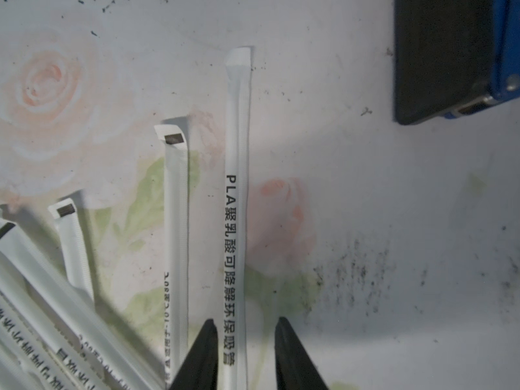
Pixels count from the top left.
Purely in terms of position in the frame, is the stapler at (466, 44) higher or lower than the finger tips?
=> The stapler at (466, 44) is higher in the frame.
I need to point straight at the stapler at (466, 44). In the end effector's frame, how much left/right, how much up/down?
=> Shift 3.6 in right and 4.0 in up.
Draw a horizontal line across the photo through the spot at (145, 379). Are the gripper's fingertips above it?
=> Yes.
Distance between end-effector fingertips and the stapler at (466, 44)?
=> Estimated at 5.7 in.
